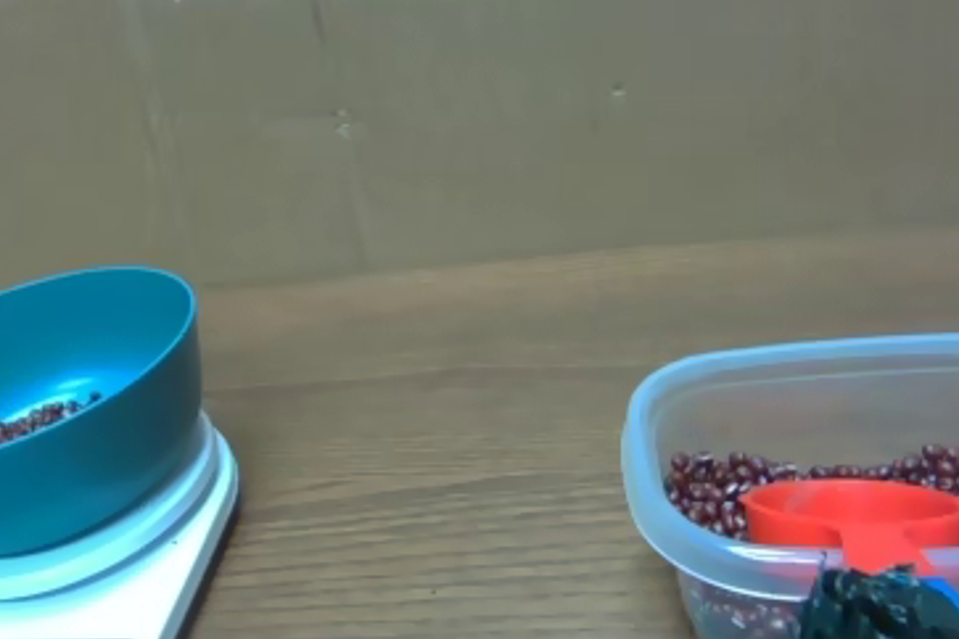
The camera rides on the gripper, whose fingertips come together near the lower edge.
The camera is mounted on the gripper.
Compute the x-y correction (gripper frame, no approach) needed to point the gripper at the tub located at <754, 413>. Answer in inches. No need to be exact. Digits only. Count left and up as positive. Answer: [-6, -4]
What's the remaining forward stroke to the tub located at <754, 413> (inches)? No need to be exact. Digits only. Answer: 8
